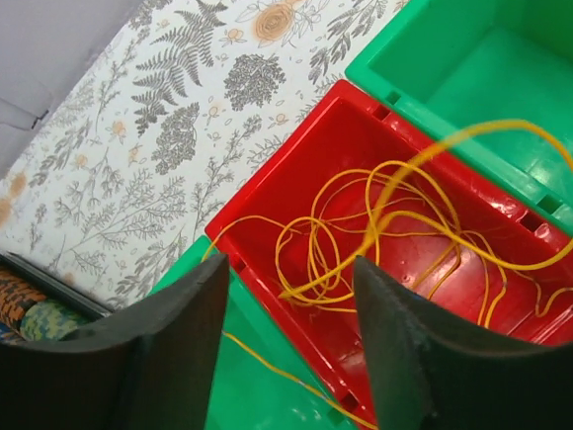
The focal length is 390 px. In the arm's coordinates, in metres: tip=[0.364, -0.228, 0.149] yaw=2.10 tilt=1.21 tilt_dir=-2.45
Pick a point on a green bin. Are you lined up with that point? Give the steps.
Green bin: at (481, 48)
Where the gripper would land if it went straight down: (364, 295)
Error right in the picture ≈ 0.091 m
Error up in the picture ≈ 0.164 m
Picture right, in the arm's axes = (cos(yaw), sin(yaw)) = (cos(2.10), sin(2.10)) = (-0.505, 0.863)
Picture up, in the arm's axes = (-sin(yaw), cos(yaw)) = (-0.863, -0.505)
Move = error right × picture right + error up × picture up = 0.091 × (-0.505, 0.863) + 0.164 × (-0.863, -0.505) = (-0.187, -0.004) m
Target = tip + move = (0.364, -0.228) + (-0.187, -0.004) = (0.177, -0.232) m
Length of the move = √((-0.187)² + (-0.004)²) = 0.187 m
Lined up (within 0.02 m)? 0.187 ≥ 0.02, so no
